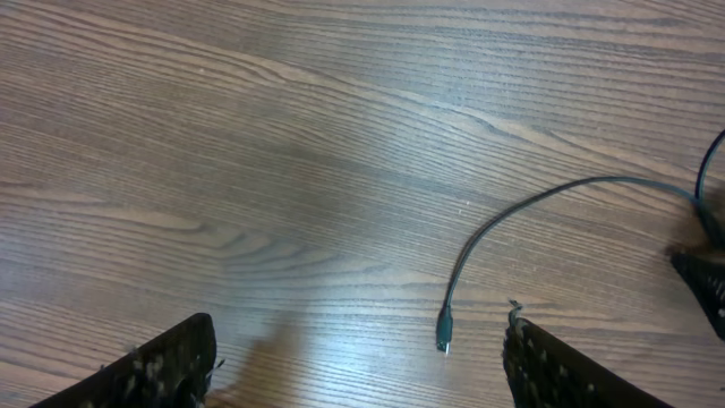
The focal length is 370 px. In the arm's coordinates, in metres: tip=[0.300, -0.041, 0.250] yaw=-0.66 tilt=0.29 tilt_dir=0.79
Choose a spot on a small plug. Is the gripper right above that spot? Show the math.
Small plug: at (444, 328)
Where the gripper would land: (353, 194)
Offset right in the picture ~ 0.094 m
Offset up in the picture ~ -0.138 m
Picture right, in the arm's axes = (cos(yaw), sin(yaw)) = (cos(-0.66), sin(-0.66)) = (0.790, -0.613)
Picture up, in the arm's axes = (-sin(yaw), cos(yaw)) = (0.613, 0.790)
Move = offset right * picture right + offset up * picture up = 0.094 * (0.790, -0.613) + (-0.138) * (0.613, 0.790) = (-0.010, -0.167) m
Goal = tip + move = (0.300, -0.041) + (-0.010, -0.167) = (0.290, -0.208) m
Length of the move = sqrt((-0.010)**2 + (-0.167)**2) = 0.167 m
Lined up (within 0.02 m)? 0.167 >= 0.02, so no
